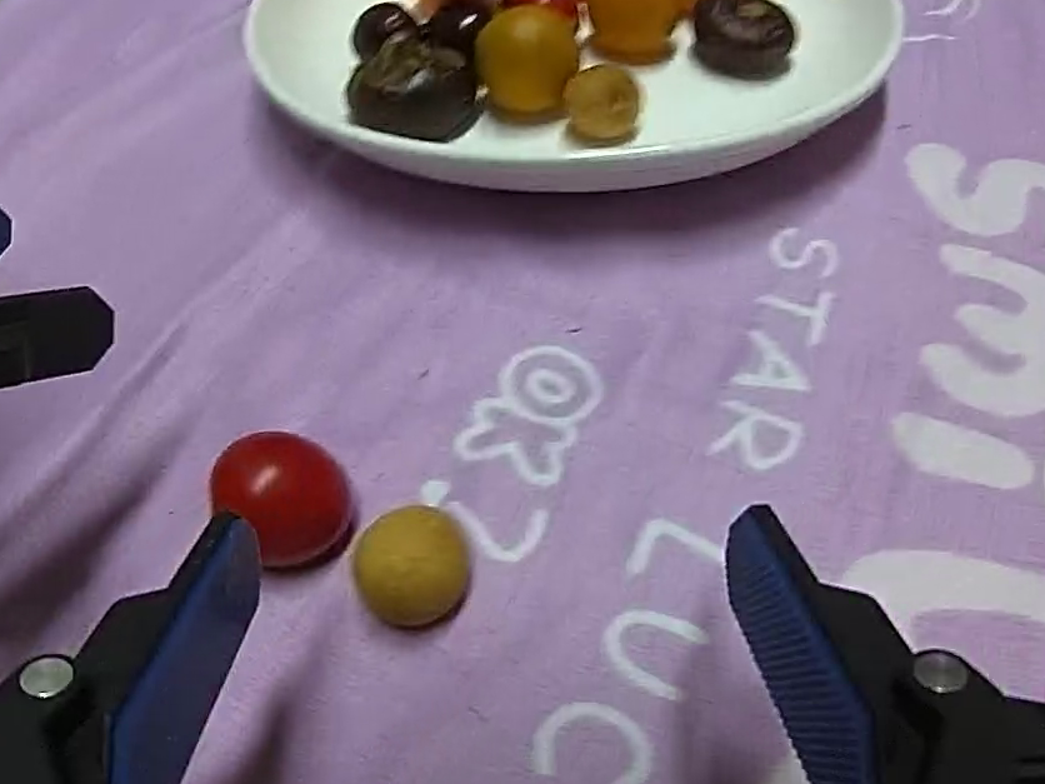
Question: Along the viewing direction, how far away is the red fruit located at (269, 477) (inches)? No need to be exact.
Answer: About 6 in.

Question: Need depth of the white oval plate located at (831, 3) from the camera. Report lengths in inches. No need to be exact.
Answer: Somewhere near 11 in.

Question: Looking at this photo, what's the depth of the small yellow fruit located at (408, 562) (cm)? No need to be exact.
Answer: About 15 cm from the camera.

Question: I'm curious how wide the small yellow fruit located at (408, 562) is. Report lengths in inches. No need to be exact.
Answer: 1 in or so.

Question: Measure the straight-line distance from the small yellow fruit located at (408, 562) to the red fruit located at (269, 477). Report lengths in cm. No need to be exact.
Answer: I get 4 cm.

